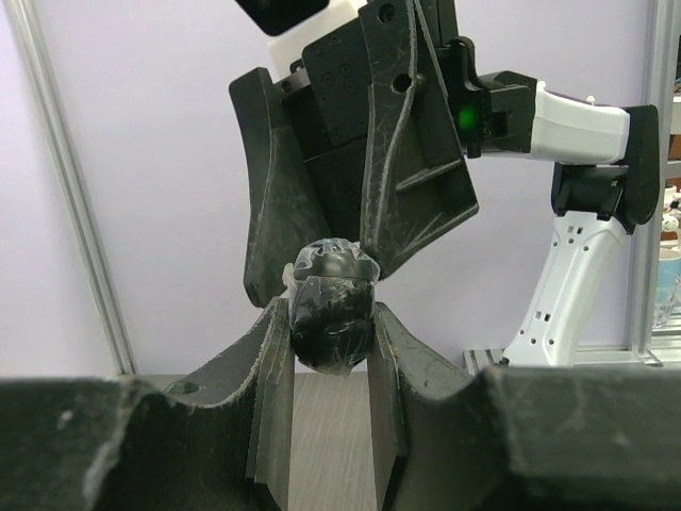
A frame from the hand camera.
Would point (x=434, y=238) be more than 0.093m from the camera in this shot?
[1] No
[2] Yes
[2]
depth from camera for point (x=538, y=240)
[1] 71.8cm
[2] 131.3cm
[1]
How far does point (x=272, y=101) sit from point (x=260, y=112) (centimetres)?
1.0cm
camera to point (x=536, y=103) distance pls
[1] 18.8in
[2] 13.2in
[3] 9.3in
[2]
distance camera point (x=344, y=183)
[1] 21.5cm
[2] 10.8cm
[1]
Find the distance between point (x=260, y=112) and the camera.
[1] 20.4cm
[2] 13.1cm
[1]
